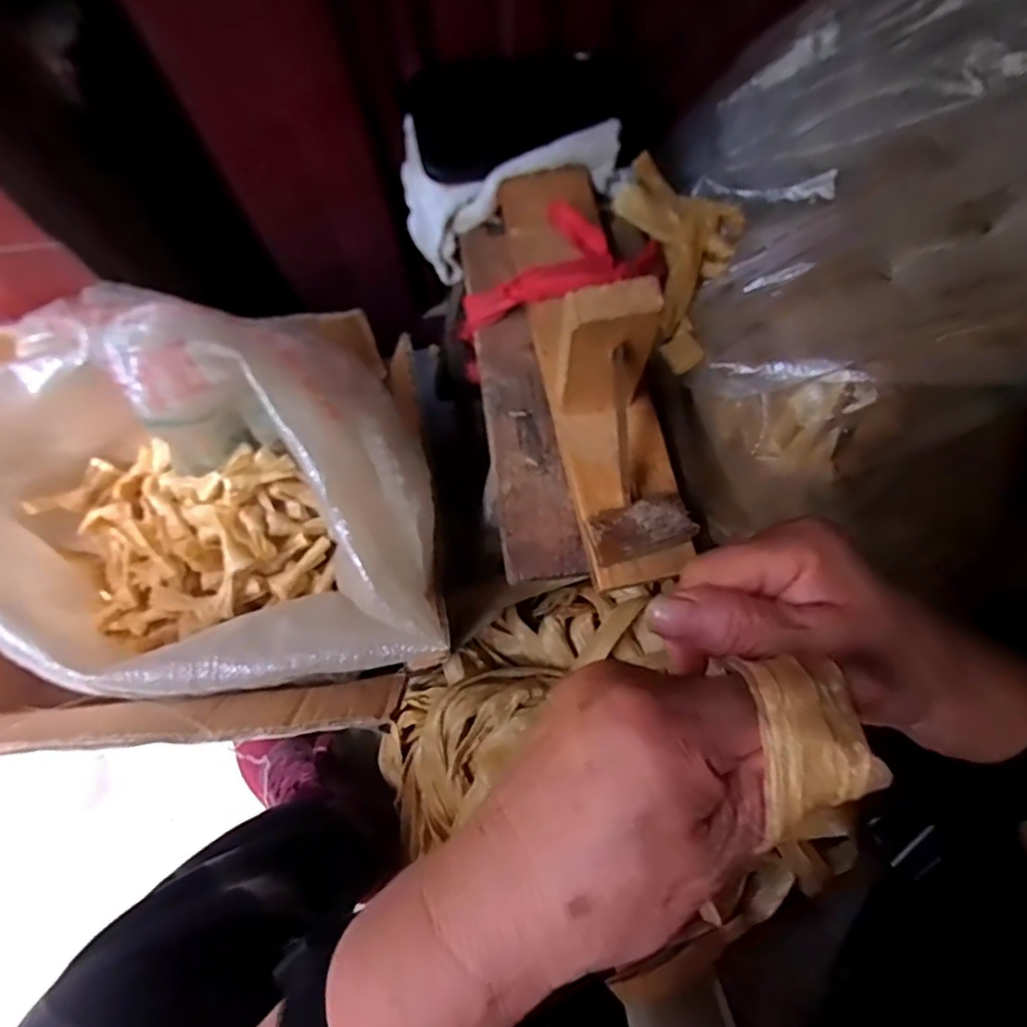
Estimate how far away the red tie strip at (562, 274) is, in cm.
41.5
